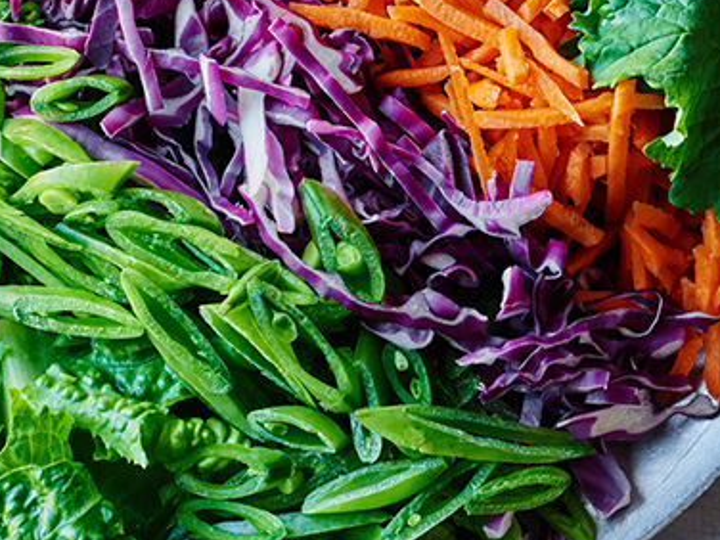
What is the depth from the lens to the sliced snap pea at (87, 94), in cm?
69.5
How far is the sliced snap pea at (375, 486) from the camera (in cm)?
69.2
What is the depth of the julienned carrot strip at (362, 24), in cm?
69.8
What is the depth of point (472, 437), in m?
0.695
